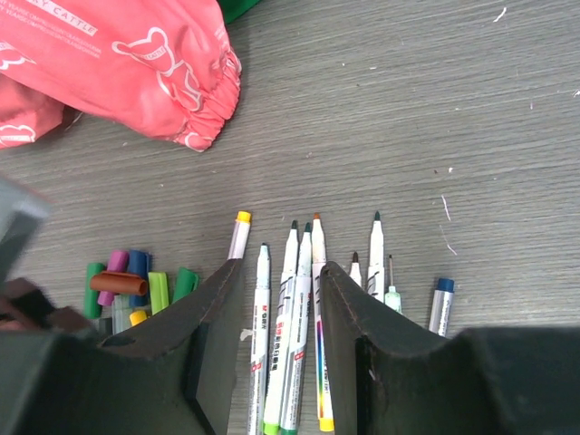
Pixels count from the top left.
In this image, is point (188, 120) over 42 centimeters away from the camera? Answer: Nope.
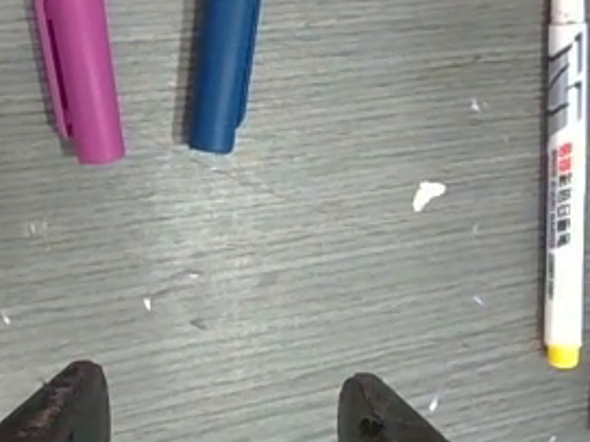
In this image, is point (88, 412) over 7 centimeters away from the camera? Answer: Yep.
